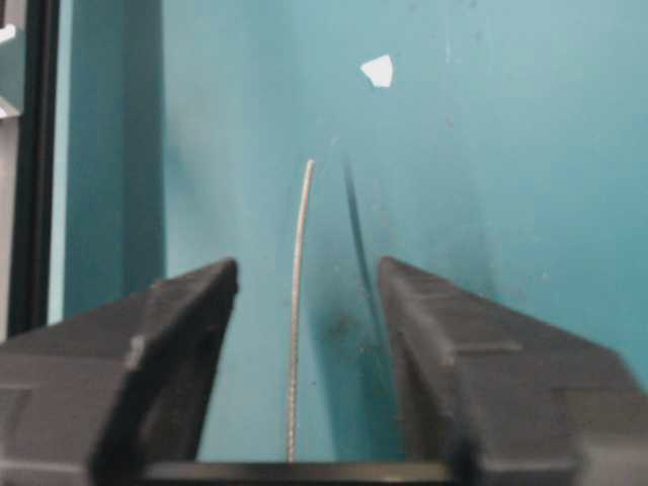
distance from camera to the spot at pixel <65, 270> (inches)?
About 8.2 inches from the camera.
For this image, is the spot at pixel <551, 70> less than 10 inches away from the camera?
yes
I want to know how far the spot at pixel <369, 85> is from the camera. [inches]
Maybe 8.4 inches.
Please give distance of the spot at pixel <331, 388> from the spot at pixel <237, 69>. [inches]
approx 4.3 inches
